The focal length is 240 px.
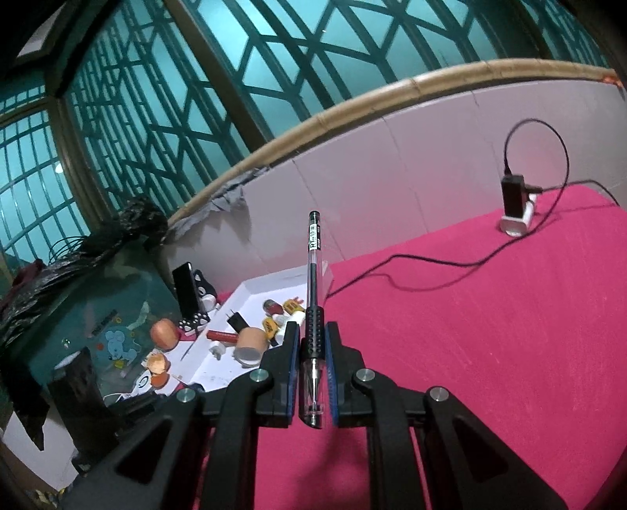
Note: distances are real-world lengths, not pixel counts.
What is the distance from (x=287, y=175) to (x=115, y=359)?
0.646 m

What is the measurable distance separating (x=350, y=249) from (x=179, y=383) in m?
0.481

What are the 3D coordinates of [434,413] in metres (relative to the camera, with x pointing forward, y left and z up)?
(0.057, -0.038, -0.045)

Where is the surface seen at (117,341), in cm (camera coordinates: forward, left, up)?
(47.3, 52.4, -20.7)

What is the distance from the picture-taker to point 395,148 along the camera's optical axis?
0.393 metres

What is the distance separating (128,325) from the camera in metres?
0.521

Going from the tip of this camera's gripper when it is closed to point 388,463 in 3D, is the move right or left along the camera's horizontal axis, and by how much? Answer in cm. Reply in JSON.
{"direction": "right", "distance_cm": 1.8}

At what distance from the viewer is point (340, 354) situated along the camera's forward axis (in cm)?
9.2

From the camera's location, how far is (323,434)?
0.740 feet

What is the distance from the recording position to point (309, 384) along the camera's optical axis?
96 mm

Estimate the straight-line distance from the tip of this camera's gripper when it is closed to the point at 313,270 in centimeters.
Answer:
4.0

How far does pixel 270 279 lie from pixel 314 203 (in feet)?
0.663

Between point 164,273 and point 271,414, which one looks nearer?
point 271,414

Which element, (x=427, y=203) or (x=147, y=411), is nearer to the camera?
(x=147, y=411)

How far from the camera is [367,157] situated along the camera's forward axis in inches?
16.35

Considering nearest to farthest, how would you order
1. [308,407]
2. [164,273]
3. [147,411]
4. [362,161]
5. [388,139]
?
[308,407], [147,411], [388,139], [362,161], [164,273]

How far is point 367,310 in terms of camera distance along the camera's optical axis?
1.216ft

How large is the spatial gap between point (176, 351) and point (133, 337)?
0.492 ft

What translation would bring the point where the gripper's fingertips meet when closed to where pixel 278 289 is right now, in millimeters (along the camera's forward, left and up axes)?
(433, 77, -21)

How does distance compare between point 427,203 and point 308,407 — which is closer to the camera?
point 308,407

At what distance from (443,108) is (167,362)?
0.810 m

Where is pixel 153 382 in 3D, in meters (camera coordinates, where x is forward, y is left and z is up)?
(0.411, 0.355, -0.264)

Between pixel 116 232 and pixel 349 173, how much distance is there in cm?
62.8

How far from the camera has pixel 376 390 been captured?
0.069 m

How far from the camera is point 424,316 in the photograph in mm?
301

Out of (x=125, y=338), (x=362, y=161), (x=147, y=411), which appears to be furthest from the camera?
(x=125, y=338)

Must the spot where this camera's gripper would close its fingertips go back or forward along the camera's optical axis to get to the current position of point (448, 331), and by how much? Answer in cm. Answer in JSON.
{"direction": "forward", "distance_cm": 12.8}
